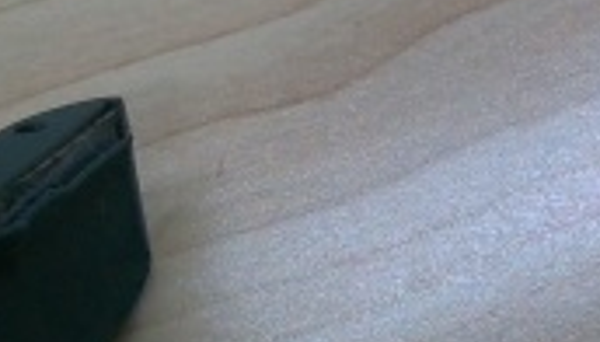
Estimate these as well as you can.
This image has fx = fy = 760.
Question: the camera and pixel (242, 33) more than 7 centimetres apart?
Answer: yep

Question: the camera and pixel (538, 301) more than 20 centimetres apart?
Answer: nope

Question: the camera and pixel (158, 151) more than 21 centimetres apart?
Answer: nope

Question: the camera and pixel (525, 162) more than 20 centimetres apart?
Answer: nope

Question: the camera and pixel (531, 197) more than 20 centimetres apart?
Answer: nope

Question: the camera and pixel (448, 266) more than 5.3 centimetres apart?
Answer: yep

